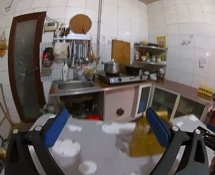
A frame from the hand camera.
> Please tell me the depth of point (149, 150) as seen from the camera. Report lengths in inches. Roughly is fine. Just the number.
11
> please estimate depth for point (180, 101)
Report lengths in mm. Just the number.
1082
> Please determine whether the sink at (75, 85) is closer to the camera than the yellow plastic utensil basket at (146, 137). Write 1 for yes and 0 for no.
0
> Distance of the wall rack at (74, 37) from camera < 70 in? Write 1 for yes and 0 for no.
1
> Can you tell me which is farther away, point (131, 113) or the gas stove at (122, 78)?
point (131, 113)
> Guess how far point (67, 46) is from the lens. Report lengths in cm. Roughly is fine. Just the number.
115
